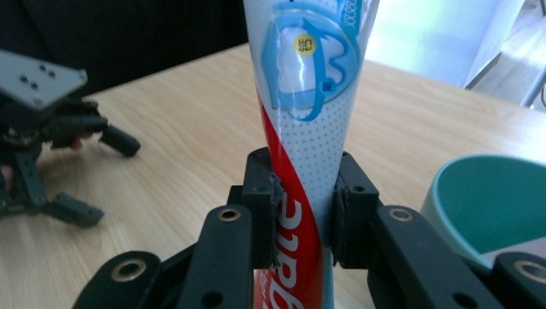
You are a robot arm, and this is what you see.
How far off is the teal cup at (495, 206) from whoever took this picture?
17.3cm

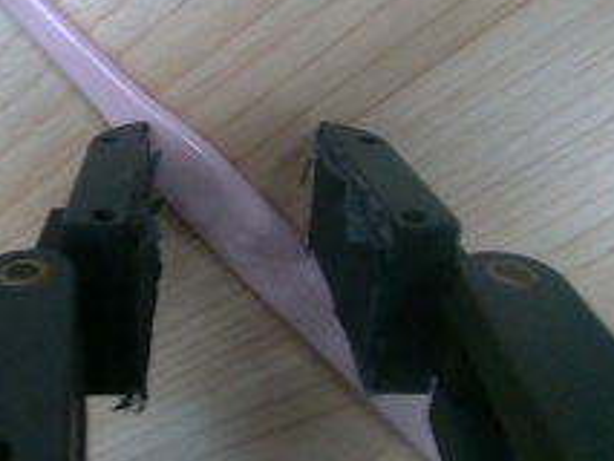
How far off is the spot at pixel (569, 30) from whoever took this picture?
11.0cm

